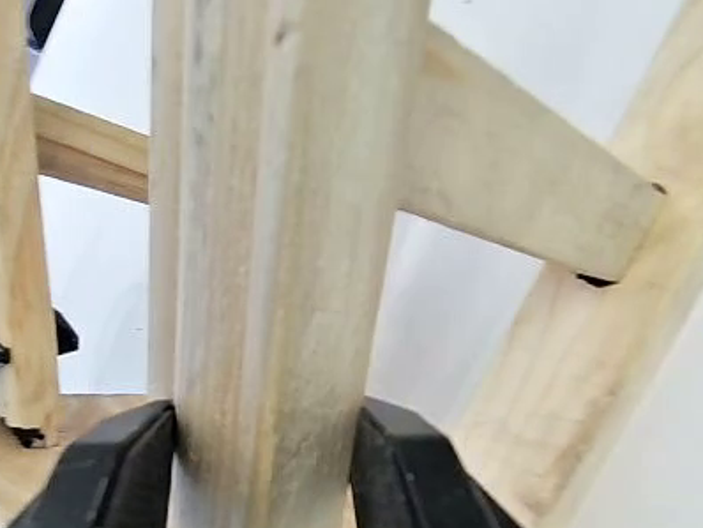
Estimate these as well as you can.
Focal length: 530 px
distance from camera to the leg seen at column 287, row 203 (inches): 3.1
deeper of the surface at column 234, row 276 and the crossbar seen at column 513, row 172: crossbar seen at column 513, row 172
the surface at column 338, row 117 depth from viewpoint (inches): 3.2
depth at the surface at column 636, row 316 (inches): 6.8
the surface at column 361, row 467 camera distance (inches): 3.2
